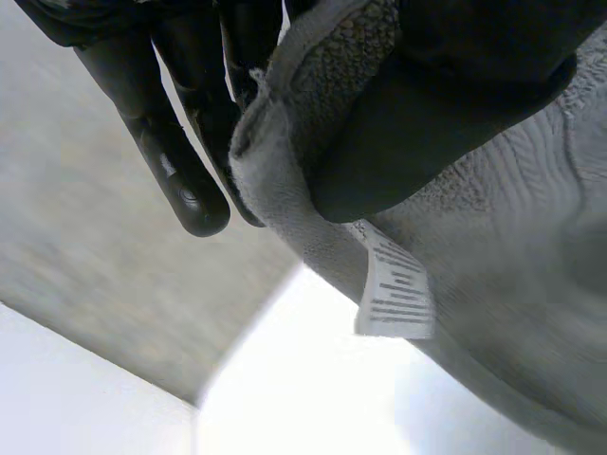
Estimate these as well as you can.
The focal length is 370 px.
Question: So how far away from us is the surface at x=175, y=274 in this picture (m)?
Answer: Measured from the camera, the surface at x=175, y=274 is 0.681 m away.

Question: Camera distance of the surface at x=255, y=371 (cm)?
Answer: The surface at x=255, y=371 sits 62.3 cm from the camera.

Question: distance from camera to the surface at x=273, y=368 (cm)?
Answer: Relative to the camera, the surface at x=273, y=368 sits at a depth of 58.6 cm.

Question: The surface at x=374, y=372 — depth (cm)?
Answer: From where the picture was taken, the surface at x=374, y=372 is about 42.2 cm away.

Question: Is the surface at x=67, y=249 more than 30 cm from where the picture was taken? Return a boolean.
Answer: true

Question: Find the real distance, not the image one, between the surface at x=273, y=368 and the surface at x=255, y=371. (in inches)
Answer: Between the surface at x=273, y=368 and the surface at x=255, y=371, the distance is 2.1 in.

